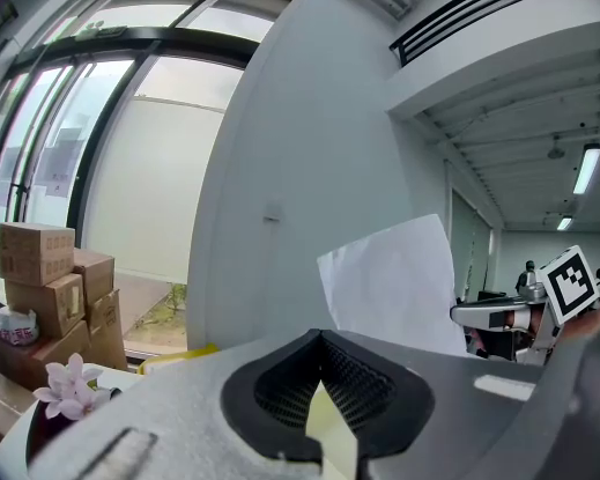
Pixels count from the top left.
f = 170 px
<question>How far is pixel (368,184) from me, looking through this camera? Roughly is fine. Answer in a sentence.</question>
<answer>Pixel (368,184) sits 115 cm from the camera.</answer>
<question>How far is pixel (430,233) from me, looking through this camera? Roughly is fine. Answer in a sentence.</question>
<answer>Pixel (430,233) sits 19 cm from the camera.</answer>
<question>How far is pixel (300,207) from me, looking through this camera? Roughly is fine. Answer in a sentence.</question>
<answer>Pixel (300,207) sits 96 cm from the camera.</answer>
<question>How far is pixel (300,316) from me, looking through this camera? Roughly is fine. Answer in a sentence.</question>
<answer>Pixel (300,316) sits 96 cm from the camera.</answer>
